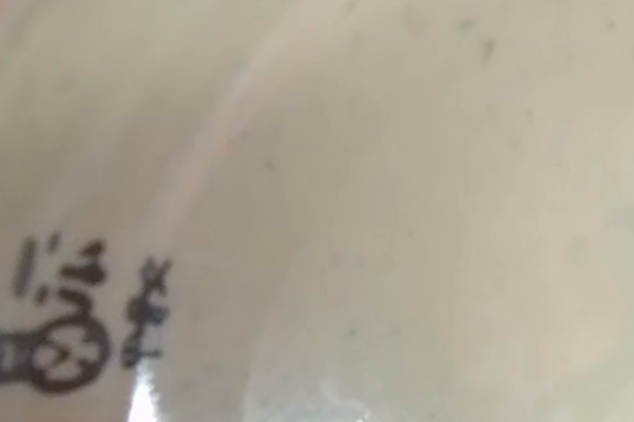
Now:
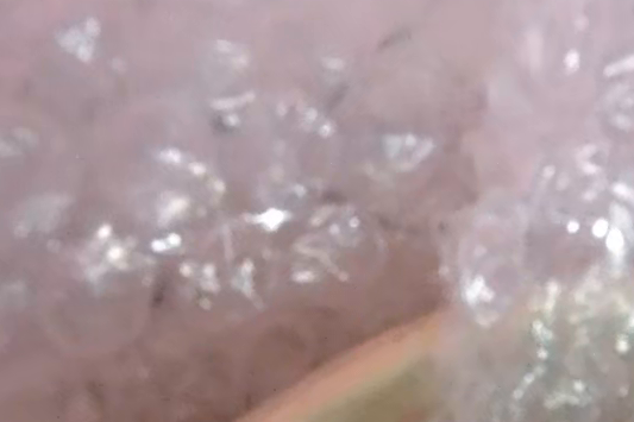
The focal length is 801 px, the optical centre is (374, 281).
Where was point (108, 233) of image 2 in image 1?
out of view
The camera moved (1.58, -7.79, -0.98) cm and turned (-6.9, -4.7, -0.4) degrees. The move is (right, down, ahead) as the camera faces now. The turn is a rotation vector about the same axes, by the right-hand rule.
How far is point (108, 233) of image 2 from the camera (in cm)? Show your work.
In image 1: out of view, so can't triangulate
Estimated depth ≈ 7.3 cm
